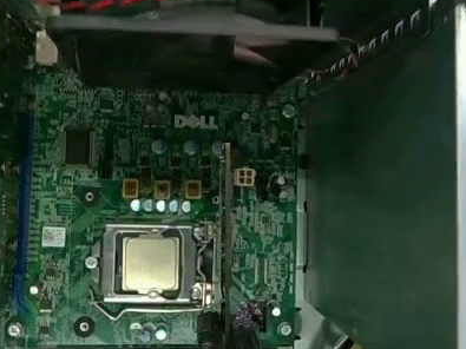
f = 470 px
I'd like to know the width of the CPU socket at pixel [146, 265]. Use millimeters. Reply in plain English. The width across the CPU socket at pixel [146, 265] works out to 62 millimeters.
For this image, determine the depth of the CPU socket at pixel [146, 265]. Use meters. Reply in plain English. The distance between the lens and the CPU socket at pixel [146, 265] is 0.270 meters.
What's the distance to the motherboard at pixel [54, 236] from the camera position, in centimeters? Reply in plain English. The camera sees the motherboard at pixel [54, 236] at a depth of 27.2 centimeters.
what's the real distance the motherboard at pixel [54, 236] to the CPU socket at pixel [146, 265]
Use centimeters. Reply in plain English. The CPU socket at pixel [146, 265] lies at a distance from the motherboard at pixel [54, 236] of about 5.6 centimeters.
